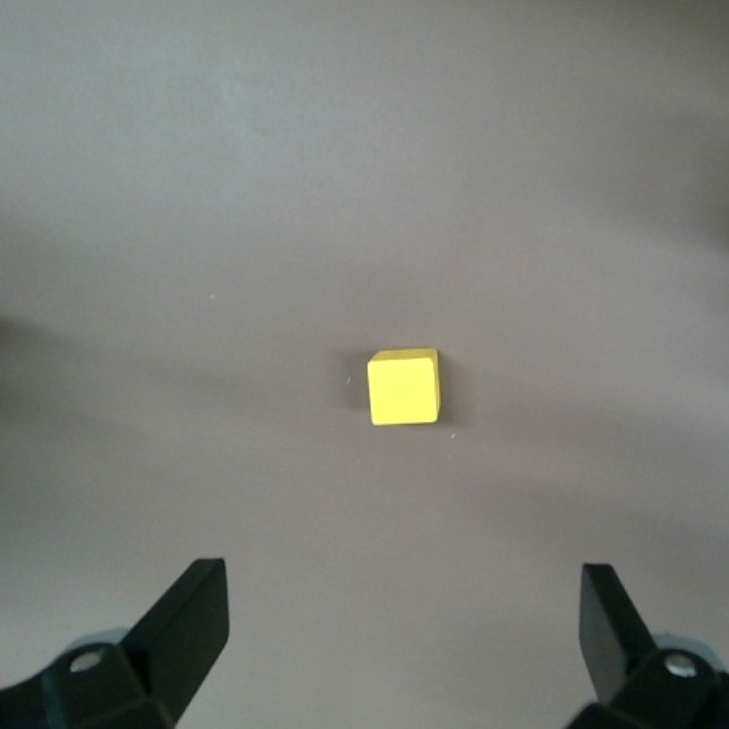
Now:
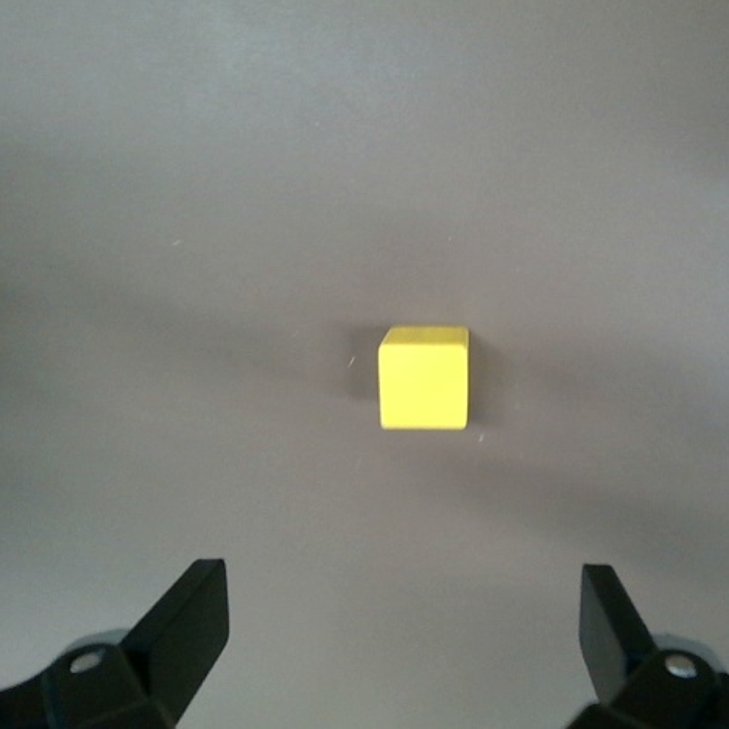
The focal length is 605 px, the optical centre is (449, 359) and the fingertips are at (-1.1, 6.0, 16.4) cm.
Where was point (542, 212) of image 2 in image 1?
[488, 258]
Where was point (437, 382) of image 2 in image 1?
[413, 384]
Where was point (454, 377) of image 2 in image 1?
[426, 380]
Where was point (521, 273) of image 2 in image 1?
[475, 305]
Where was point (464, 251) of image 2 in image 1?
[430, 290]
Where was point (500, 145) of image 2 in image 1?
[452, 209]
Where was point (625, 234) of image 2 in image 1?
[552, 271]
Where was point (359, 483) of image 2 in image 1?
[357, 477]
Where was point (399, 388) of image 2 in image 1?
[384, 392]
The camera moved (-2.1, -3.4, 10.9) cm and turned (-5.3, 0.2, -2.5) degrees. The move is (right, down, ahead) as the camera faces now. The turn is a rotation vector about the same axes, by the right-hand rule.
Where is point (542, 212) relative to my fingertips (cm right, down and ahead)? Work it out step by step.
Same point in image 1: (488, 258)
Lens distortion: small
Corrected for the turn = (488, 258) rotated by (5.3, -0.2, 2.5) degrees = (492, 201)
Shift in x = 492 - 542 = -50 px
Pixels from centre = 492 - 449 = 43 px
Depth = (focal length × move right - pixels from centre × move ahead) / shift = (605 × (-2.1) - 43 × 10.9) / (-50) = (-1270.5 - 468.7) / (-50) = -1739.2 / (-50) = 34.8 cm
Right of the camera = (x - centre x) × depth / focal length = (542 - 449) × 34.8 / 605 = 5.3 cm
Down from the camera = (y - centre y) × depth / focal length = (212 - 359) × 34.8 / 605 = -8.5 cm
From the fingertips = (right, down, depth) - fingertips = (5.3, -8.5, 34.8) - (-1.1, 6.0, 16.4) = (6.4, -14.5, 18.4) cm
Between the fingers? no
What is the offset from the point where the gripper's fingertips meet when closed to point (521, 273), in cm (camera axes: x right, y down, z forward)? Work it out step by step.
Same point in image 1: (475, 305)
Lens distortion: small
Corrected for the turn = (475, 305) rotated by (5.3, -0.2, 2.5) degrees = (477, 249)
Shift in x = 477 - 521 = -44 px
Pixels from centre = 477 - 449 = 28 px
Depth = (focal length × move right - pixels from centre × move ahead) / shift = (605 × (-2.1) - 28 × 10.9) / (-44) = (-1270.5 - 305.2) / (-44) = -1575.7 / (-44) = 35.8 cm
Right of the camera = (x - centre x) × depth / focal length = (521 - 449) × 35.8 / 605 = 4.3 cm
Down from the camera = (y - centre y) × depth / focal length = (273 - 359) × 35.8 / 605 = -5.1 cm
From the fingertips = (right, down, depth) - fingertips = (4.3, -5.1, 35.8) - (-1.1, 6.0, 16.4) = (5.4, -11.1, 19.4) cm
Between the fingers? no
